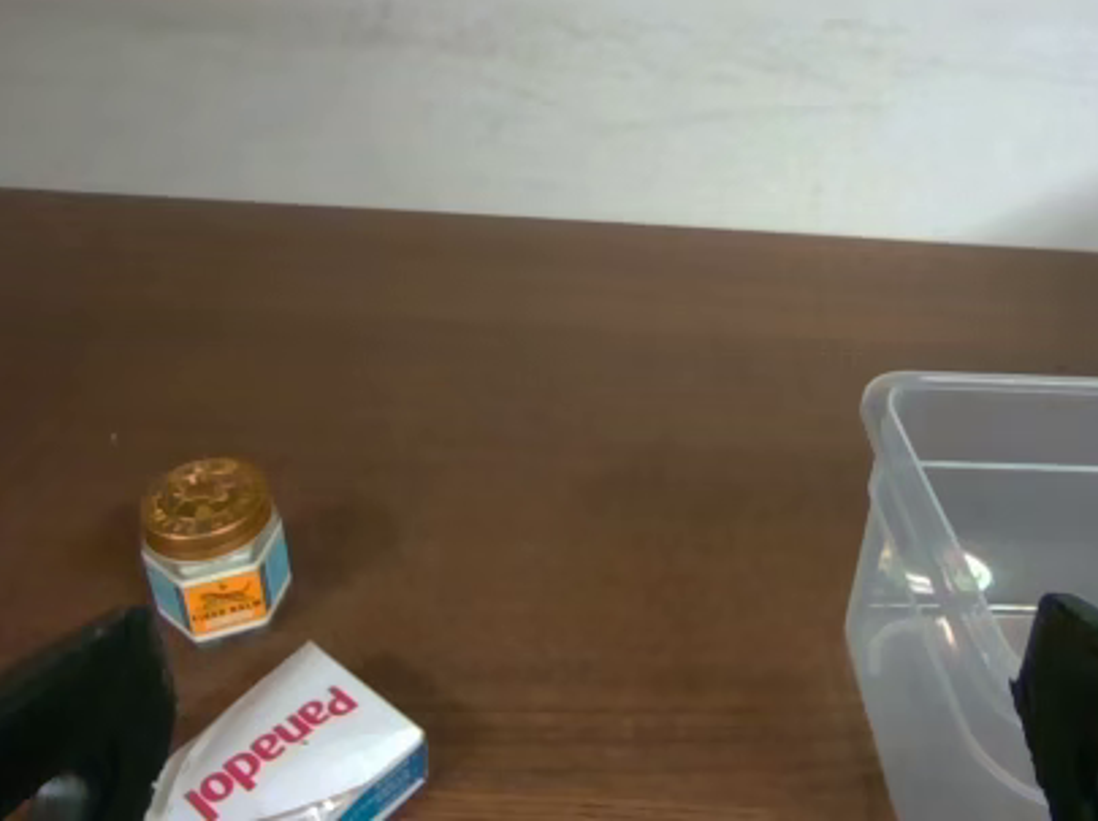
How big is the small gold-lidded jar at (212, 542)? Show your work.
Real size ≈ 5.8 cm
Endpoints: (192, 460), (235, 631)
Size in the image = sqrt((235 - 192)^2 + (631 - 460)^2) = 176 px
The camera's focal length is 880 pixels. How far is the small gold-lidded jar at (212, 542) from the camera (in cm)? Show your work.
Distance from the camera = focal length * real size / size in the image = 880 * 5.8 / 176 = 29.0 cm
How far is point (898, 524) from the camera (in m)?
0.247
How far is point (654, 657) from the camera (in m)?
0.302
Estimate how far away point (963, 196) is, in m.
0.623
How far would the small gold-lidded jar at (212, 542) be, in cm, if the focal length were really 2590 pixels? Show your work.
Distance from the camera = focal length * real size / size in the image = 2590 * 5.8 / 176 = 85.4 cm
